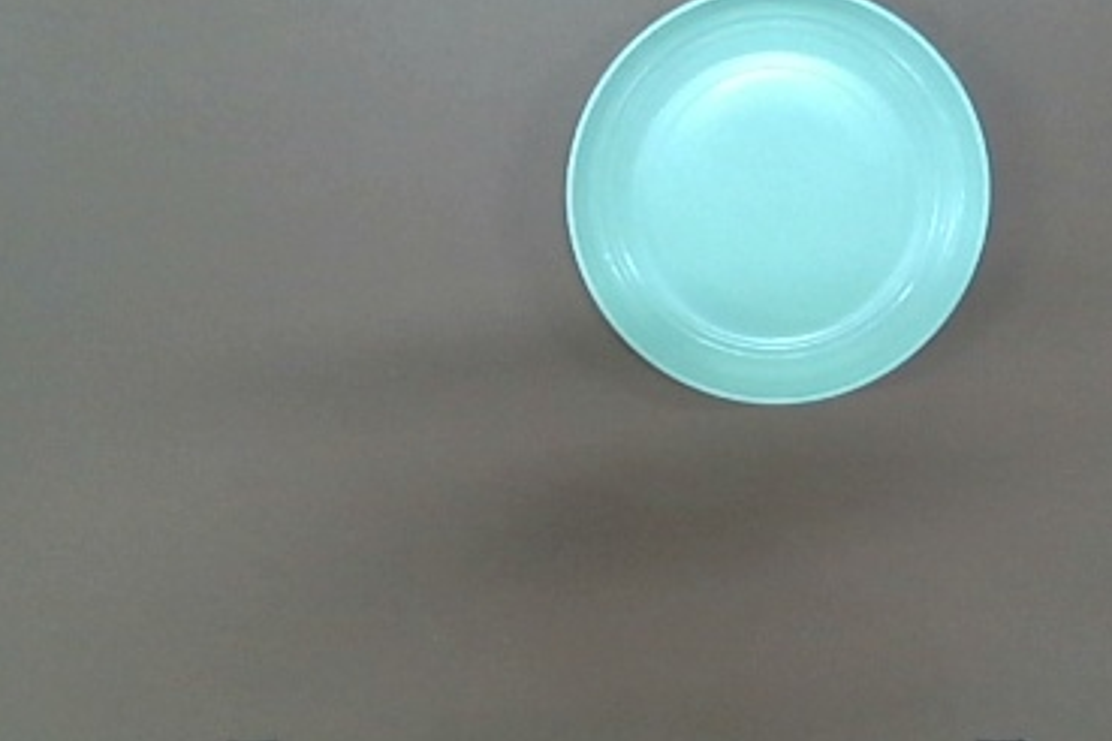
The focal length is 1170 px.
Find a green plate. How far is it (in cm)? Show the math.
Position in the image: (779, 170)
Edges: (568, 192), (986, 192)
Span in the image = 986 - 568 = 418 px
Actual span ~ 19.6 cm
Distance = focal length * actual span / span in the image = 1170 * 19.6 / 418 = 54.9 cm
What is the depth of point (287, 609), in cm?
60.4
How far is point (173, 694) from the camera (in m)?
0.611
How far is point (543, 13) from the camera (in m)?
0.549
